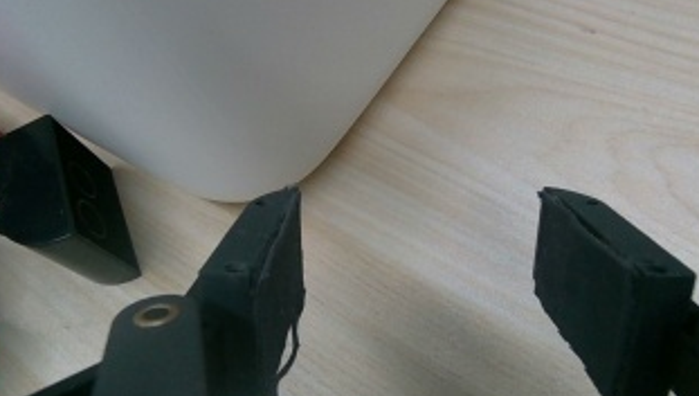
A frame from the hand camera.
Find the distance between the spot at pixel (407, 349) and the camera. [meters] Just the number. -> 0.130
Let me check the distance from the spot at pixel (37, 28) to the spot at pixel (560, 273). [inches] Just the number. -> 3.7
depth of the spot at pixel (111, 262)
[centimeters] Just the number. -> 14.4
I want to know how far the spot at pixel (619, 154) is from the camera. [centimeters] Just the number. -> 14.5
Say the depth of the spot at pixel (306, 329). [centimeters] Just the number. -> 13.7
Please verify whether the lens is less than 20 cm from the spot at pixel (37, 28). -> yes
